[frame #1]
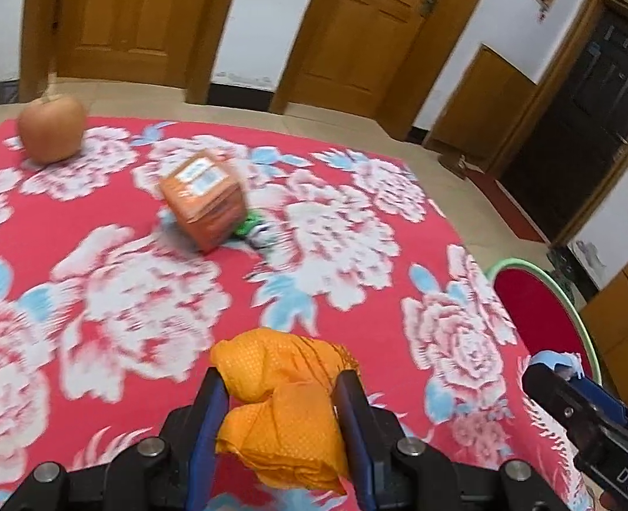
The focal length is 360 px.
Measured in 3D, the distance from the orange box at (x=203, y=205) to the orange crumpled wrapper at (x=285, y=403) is 156 mm.
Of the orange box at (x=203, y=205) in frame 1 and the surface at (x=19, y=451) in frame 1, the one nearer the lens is the surface at (x=19, y=451) in frame 1.
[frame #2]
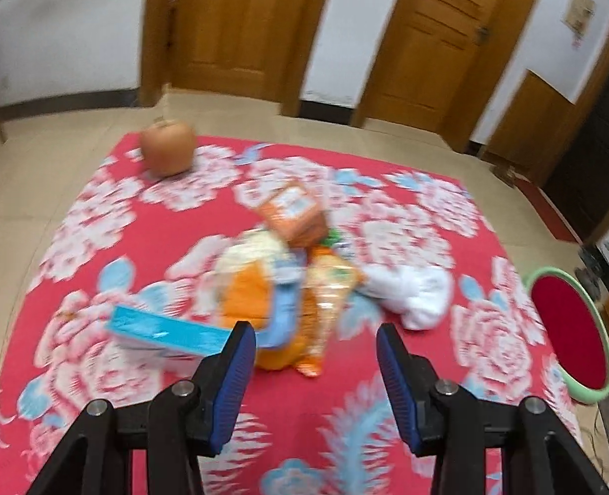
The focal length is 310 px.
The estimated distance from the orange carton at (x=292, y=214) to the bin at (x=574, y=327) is 558 mm.
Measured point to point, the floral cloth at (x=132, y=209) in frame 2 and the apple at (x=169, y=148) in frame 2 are 74 mm apart.
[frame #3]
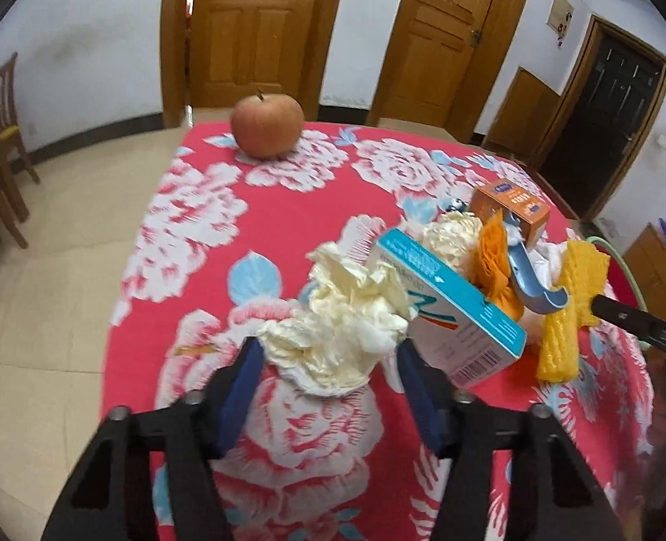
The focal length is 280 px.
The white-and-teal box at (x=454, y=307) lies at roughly 113 mm from the camera.
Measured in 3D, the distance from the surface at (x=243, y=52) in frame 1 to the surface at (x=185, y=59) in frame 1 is 349 mm.
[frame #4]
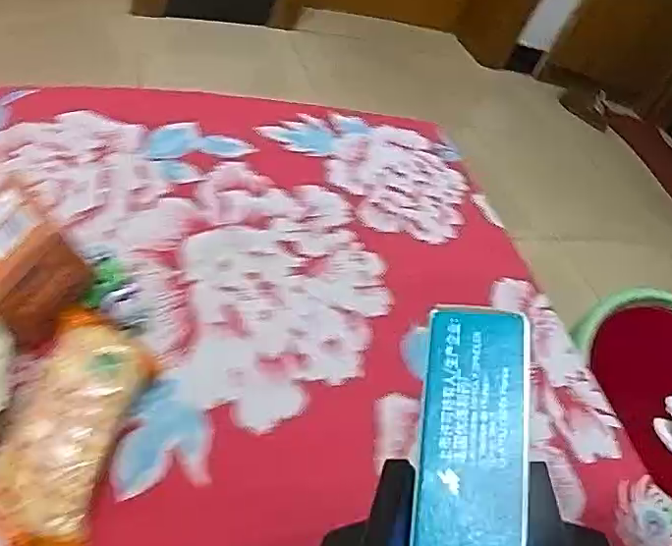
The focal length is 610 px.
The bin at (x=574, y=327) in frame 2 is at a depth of 392 mm.
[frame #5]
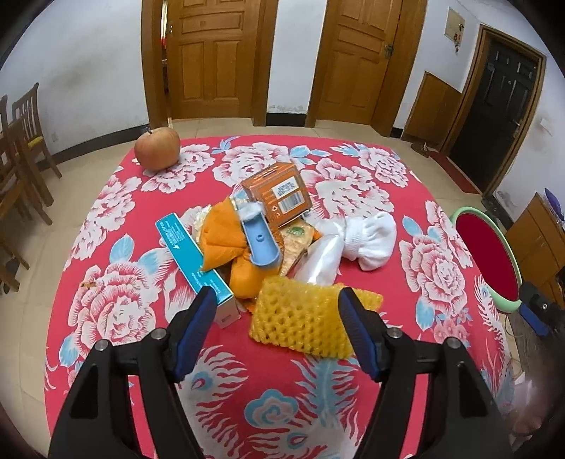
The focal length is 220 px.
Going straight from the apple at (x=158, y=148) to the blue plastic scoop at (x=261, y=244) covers 219 mm.
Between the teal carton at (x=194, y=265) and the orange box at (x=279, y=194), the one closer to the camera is the teal carton.
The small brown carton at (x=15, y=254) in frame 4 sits 211 mm from the camera.
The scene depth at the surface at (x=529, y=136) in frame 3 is 1964 mm.
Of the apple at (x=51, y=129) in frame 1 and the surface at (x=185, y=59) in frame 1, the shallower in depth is the apple at (x=51, y=129) in frame 1.
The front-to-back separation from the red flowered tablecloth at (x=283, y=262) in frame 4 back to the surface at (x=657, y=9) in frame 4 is 1831 mm.
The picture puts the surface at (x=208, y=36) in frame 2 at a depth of 1538 mm.
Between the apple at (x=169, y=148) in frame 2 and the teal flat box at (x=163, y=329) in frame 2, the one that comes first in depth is the teal flat box.
